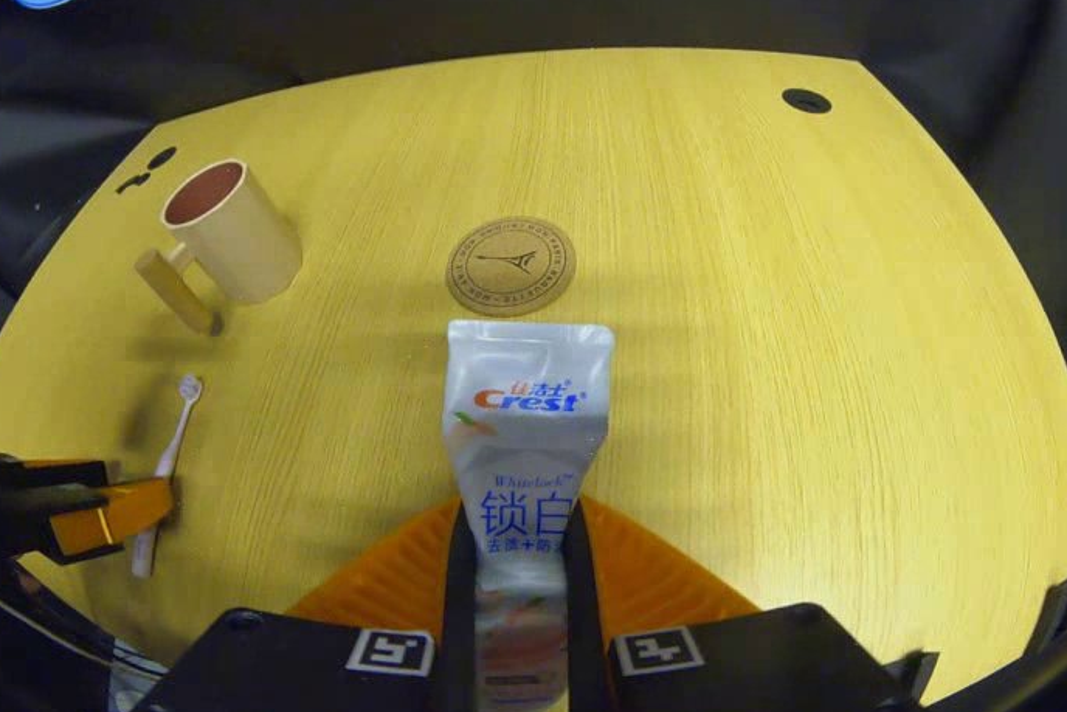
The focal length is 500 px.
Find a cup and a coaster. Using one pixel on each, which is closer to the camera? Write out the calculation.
Cup: at (231, 233), depth ≈ 32.1 cm
Coaster: at (511, 266), depth ≈ 36.1 cm
Comparison: 32.1 < 36.1
Answer: cup
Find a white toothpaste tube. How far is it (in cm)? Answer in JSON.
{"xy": [526, 414], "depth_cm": 10.0}
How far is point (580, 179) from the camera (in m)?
0.416
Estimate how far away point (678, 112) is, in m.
0.461
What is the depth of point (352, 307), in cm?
36.0
